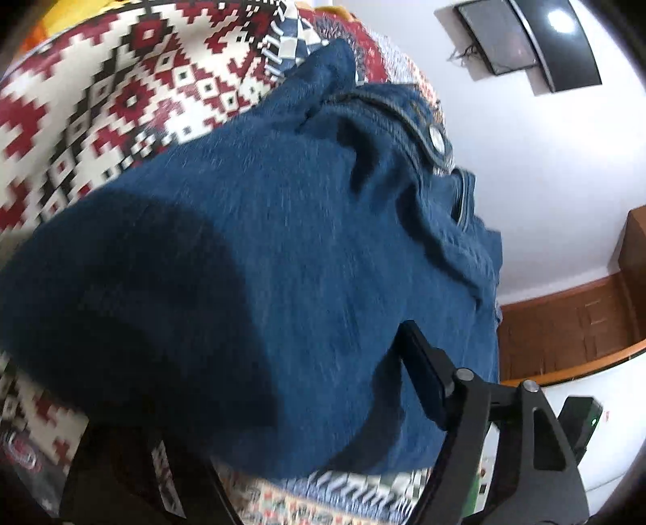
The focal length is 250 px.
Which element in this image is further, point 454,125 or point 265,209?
point 454,125

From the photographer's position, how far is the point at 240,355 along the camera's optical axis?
0.065 metres

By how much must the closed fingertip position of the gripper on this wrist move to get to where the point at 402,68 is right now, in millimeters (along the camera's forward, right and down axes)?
(220, 149, -400)

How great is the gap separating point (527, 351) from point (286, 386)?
7.169 ft

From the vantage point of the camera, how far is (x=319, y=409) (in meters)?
0.076

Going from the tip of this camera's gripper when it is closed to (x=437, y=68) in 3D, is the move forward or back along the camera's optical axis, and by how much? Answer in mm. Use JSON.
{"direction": "forward", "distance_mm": 729}

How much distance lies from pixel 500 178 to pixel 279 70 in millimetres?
1580

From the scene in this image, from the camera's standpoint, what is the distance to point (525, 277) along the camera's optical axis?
1.666m

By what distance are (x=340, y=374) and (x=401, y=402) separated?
0.044m

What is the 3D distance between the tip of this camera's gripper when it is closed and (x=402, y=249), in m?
0.061

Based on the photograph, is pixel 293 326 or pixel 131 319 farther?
pixel 293 326

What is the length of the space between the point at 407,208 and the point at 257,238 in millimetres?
96

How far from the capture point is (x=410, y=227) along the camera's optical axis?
0.474 feet

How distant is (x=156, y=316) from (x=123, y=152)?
2.41 inches

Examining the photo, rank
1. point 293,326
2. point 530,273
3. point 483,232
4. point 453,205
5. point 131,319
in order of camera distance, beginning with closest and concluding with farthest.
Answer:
point 131,319, point 293,326, point 453,205, point 483,232, point 530,273

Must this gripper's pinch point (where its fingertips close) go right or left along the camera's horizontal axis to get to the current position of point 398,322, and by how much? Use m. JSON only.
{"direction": "right", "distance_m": 0.037}

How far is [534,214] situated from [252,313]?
6.233 ft

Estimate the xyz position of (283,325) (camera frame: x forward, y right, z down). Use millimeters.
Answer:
(76, -13, 21)

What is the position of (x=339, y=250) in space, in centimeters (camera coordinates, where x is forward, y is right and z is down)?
(10.1, 0.6, -0.4)

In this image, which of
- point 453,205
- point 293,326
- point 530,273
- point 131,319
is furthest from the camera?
point 530,273

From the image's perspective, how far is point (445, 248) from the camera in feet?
0.522

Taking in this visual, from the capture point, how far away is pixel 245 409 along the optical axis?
6.1 centimetres

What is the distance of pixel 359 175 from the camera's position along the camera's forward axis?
4.59 inches

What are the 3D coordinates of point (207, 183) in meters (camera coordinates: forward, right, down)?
(0.070, -0.037, -0.024)

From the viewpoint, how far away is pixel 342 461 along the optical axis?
0.256 feet

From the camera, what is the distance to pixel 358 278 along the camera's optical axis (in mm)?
105
